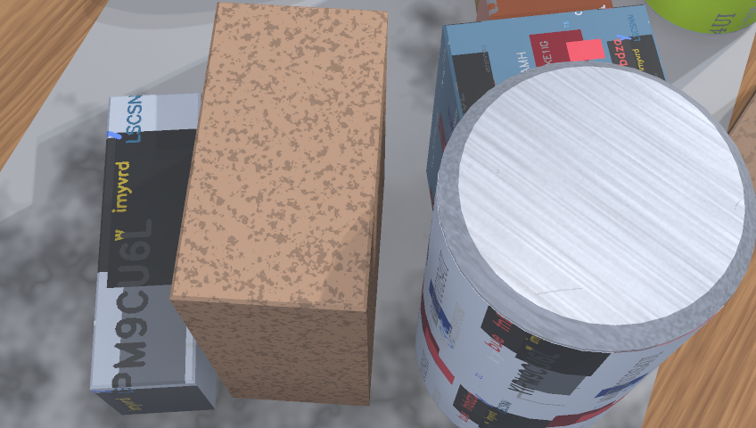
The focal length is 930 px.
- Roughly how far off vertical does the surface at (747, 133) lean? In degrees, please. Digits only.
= 90
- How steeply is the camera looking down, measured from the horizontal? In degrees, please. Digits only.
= 66
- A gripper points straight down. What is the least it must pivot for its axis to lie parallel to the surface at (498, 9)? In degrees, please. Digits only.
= 90
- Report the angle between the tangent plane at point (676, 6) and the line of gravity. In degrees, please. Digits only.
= 0
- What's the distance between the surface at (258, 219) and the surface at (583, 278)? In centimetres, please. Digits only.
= 7
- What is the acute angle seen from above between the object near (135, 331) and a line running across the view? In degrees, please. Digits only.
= 87
